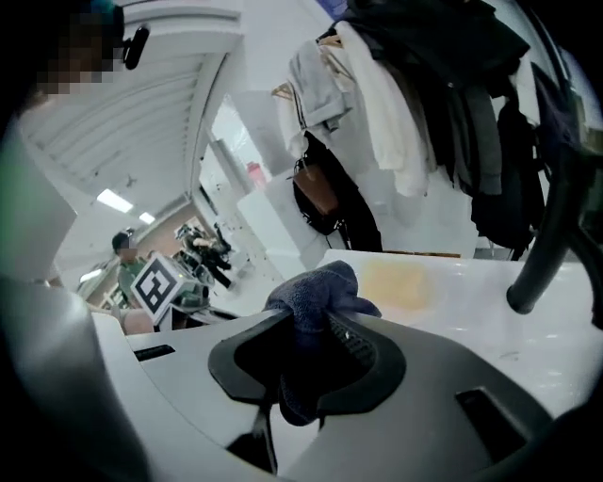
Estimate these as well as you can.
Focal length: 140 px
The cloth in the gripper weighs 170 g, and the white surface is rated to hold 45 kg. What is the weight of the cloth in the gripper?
170 g

Of point [364, 125] and point [267, 248], which sits deeper in the scene?
point [267, 248]

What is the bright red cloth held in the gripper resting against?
The cloth is dark blue, not red.

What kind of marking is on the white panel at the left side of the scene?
It has a black and white square pattern, like a fiducial marker.

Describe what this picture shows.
A gripper holds a bunched dark cloth over a white surface, with clothes hanging on a wall and people in the background of a bright room.

camera to point [193, 178] distance pls
(Unit: m)
3.104 meters

which is nearer, point [291, 244] or point [428, 153]
point [428, 153]

I want the one farther from the camera, point [301, 185] or the dark blue cloth at pixel [317, 294].
point [301, 185]

